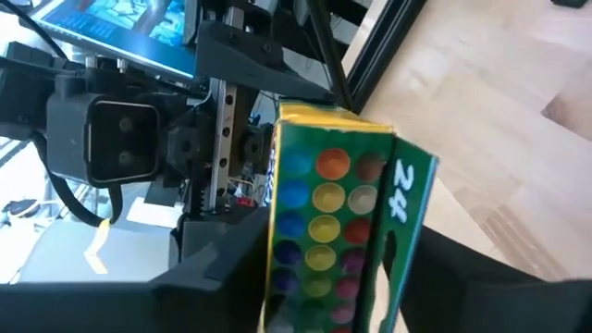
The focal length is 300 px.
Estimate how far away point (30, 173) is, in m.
2.27
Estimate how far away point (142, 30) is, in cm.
91.5
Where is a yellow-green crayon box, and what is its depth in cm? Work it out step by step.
Pixel: (350, 175)
Edges: (270, 214), (416, 237)
Apparent size = √((416 − 270)² + (237 − 214)²) = 148 px
Physical size ≈ 3.5 cm
Distance from the camera = focal length × physical size ÷ apparent size = 300 × 3.5 ÷ 148 = 7.1 cm
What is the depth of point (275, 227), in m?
0.08
